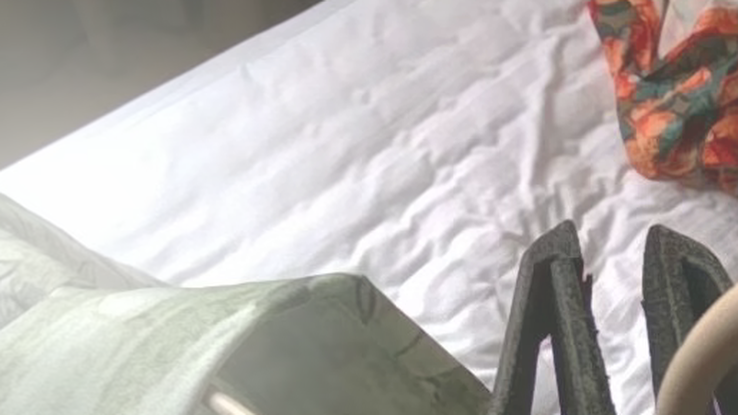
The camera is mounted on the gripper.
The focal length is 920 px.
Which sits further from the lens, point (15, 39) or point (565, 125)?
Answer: The more distant is point (15, 39).
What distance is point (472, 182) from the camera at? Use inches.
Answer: Roughly 37.2 inches.
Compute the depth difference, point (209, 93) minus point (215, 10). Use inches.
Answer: Around -35.8 inches, I think.
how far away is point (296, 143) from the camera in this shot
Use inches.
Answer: Approximately 38.3 inches.
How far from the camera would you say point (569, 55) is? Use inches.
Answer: I'd estimate 40.9 inches.
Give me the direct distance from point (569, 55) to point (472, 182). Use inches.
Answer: I'd say 8.4 inches.
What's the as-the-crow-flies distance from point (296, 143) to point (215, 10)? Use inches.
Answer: I get 40.3 inches.
